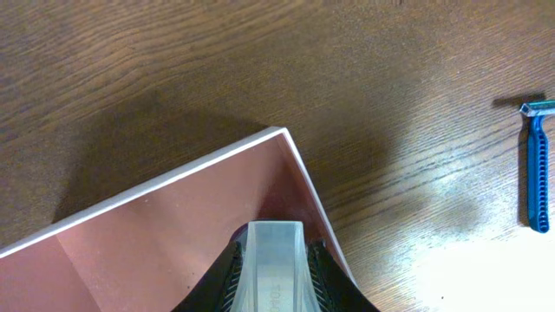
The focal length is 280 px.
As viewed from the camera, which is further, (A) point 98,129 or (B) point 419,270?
(B) point 419,270

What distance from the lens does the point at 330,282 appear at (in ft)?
0.216

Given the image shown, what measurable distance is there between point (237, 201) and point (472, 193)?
20.3 cm

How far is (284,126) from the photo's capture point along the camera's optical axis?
0.227 meters

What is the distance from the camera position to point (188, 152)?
0.730 ft

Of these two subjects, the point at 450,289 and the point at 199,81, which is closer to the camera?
the point at 199,81

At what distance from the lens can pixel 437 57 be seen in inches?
9.02

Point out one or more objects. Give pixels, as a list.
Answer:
- bottle (277, 255)

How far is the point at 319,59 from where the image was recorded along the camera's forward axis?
223 mm

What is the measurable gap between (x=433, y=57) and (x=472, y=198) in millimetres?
127

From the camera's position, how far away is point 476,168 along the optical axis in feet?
0.793

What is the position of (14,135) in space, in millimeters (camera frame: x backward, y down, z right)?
(-211, -16, -200)

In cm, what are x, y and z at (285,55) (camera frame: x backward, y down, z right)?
(-22.1, -7.9, 0.6)

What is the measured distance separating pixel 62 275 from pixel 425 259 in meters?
0.297

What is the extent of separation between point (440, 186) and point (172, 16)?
0.258 meters

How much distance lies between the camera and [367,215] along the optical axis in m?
0.239

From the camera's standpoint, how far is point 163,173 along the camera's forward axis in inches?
8.70

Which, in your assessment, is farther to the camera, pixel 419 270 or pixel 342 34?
pixel 419 270
